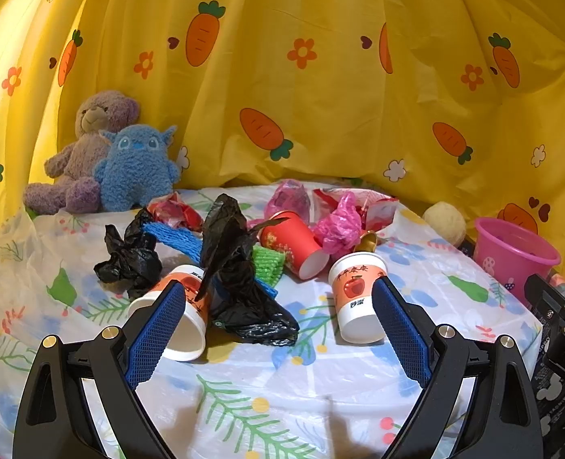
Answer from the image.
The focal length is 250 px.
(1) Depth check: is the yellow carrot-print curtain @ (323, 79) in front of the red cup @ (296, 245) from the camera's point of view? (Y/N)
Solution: N
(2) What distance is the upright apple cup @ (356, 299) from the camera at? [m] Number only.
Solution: 0.216
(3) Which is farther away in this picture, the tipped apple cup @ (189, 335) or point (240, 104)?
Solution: point (240, 104)
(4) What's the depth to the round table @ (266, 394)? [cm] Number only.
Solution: 16.5
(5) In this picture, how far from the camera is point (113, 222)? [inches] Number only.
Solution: 14.8
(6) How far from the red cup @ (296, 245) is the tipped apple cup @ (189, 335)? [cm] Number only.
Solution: 17.3
